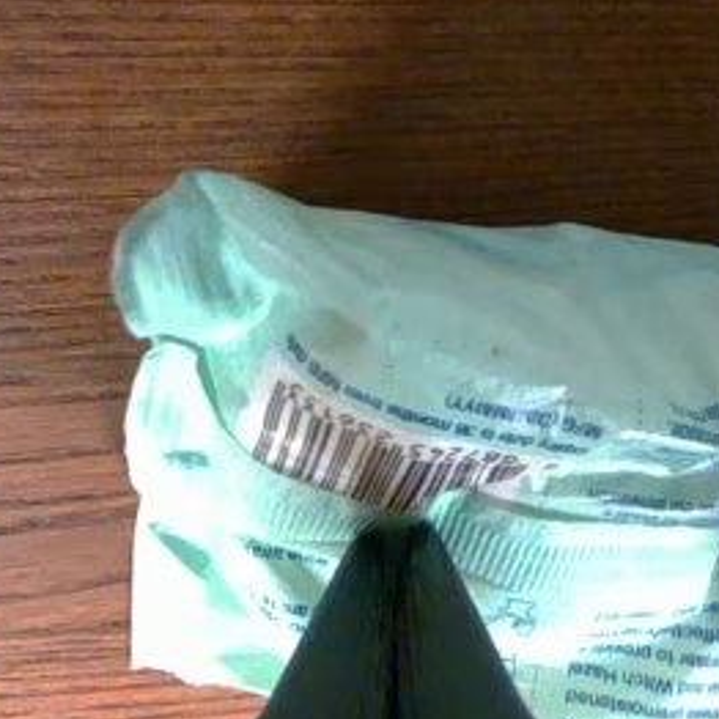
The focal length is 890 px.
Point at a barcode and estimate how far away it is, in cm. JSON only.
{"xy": [325, 445], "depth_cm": 9.4}
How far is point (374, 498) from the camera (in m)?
0.10
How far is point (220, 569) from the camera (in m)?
0.10
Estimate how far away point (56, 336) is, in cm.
10.1
